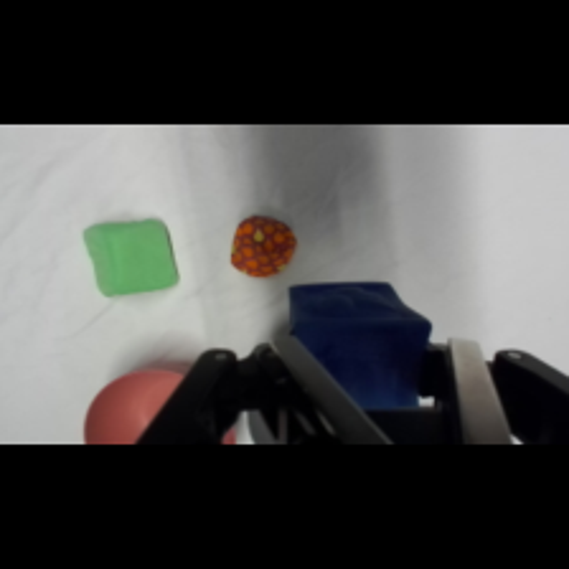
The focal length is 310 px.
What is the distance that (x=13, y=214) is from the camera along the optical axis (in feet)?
1.19

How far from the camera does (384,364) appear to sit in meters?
0.12

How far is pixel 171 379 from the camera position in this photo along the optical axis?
0.39 meters

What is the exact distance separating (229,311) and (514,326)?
1.130ft

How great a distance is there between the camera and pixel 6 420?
41.3 cm

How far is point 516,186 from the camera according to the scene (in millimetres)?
343

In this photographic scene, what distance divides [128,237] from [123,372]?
0.18 metres

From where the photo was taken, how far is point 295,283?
0.37 meters

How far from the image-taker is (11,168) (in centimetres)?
35.4

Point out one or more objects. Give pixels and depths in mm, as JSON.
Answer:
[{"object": "blue cube", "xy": [359, 341], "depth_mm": 124}]

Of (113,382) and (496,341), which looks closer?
(113,382)

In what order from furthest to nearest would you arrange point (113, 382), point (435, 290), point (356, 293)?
point (435, 290) → point (113, 382) → point (356, 293)

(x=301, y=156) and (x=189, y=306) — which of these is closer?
(x=301, y=156)

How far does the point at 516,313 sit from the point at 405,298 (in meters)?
0.14

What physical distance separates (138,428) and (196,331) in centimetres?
15.1

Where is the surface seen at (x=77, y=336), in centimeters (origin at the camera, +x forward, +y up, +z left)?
(38.9, -6.1, 26.4)

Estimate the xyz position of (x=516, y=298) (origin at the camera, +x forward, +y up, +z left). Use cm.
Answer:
(36.4, -1.2, -27.4)

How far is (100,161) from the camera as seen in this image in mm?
350
